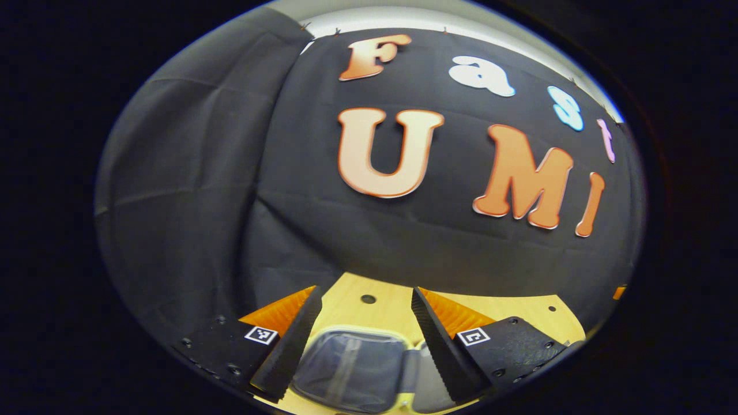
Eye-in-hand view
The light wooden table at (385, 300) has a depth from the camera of 591 millimetres.
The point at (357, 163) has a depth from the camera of 567 millimetres.
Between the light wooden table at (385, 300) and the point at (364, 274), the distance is 164 millimetres.
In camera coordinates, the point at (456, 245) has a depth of 552 millimetres.
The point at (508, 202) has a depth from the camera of 453 millimetres.
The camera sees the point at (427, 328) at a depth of 93 millimetres.
